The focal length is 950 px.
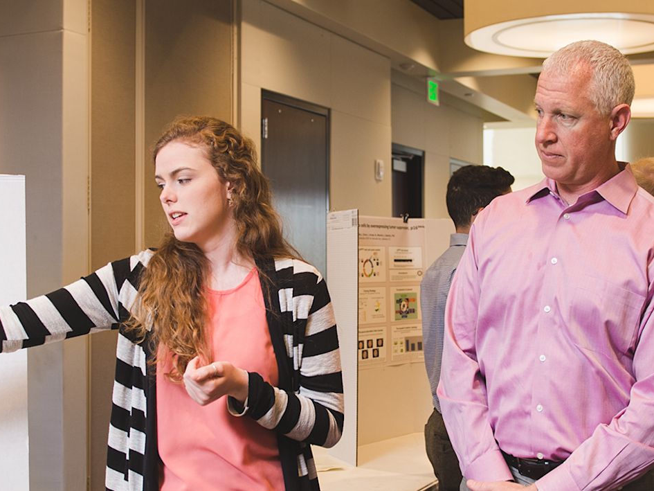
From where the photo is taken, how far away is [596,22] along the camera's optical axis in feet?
18.4

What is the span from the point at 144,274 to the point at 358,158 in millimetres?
5998

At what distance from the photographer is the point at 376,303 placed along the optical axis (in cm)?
496

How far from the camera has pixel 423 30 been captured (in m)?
8.95

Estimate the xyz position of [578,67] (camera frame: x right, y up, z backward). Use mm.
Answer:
(492, 348, -1859)

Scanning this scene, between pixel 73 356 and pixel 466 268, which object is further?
pixel 73 356

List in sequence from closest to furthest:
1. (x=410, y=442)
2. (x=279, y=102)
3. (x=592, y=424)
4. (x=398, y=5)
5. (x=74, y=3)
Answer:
1. (x=592, y=424)
2. (x=74, y=3)
3. (x=410, y=442)
4. (x=279, y=102)
5. (x=398, y=5)

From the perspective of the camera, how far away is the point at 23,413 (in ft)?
7.56

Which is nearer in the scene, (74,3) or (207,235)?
(207,235)

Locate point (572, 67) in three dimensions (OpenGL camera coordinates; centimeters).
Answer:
(48, 35, -186)

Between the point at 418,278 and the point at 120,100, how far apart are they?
1.85 m

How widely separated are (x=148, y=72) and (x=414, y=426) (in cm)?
250

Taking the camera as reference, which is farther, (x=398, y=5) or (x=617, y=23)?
(x=398, y=5)

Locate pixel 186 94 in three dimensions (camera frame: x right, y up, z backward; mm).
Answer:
(-806, 867, -5502)

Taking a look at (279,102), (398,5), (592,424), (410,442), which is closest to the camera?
(592,424)

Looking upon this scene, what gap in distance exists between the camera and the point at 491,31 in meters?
5.78

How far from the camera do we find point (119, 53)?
16.0 feet

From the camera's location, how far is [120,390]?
1.99 m

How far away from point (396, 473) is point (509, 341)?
114 inches

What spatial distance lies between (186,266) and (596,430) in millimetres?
869

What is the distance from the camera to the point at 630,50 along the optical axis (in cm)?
637

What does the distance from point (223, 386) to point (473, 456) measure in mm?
550

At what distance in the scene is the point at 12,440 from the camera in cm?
228
